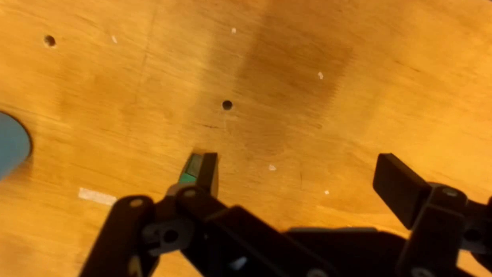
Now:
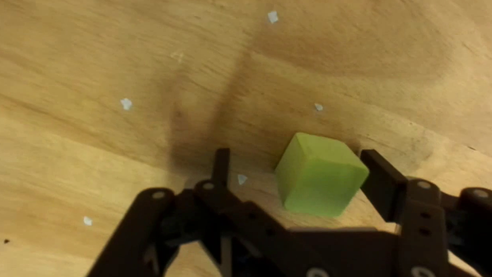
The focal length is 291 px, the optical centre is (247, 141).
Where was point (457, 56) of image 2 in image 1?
hidden
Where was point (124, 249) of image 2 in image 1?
on the gripper
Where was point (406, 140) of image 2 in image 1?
hidden
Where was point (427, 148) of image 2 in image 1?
hidden
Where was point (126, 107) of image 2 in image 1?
hidden
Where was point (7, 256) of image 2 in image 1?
out of view
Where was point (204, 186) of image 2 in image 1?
on the gripper
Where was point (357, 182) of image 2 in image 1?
moved
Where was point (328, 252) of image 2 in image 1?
on the gripper
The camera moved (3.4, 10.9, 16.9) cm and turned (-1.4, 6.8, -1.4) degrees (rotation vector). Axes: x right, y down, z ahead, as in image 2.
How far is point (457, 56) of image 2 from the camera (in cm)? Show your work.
Same point in image 1: hidden, so can't triangulate
Depth ~ 14.7 cm
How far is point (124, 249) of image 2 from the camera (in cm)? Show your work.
Same point in image 1: it moves with the camera, so can't triangulate
Depth ~ 8.4 cm
